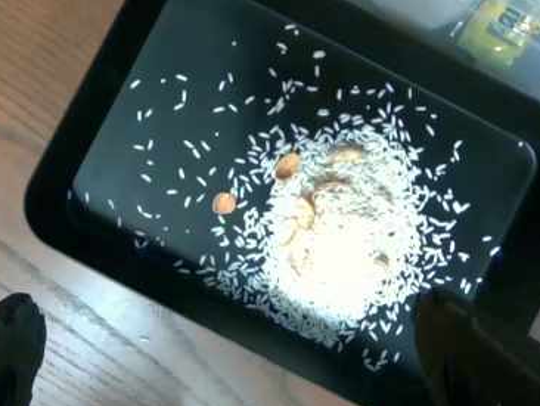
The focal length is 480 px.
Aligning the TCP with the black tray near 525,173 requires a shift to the right.
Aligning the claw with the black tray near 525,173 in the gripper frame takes 18.5 centimetres to the right and 7.0 centimetres down.
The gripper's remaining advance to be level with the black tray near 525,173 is 18.4 centimetres.
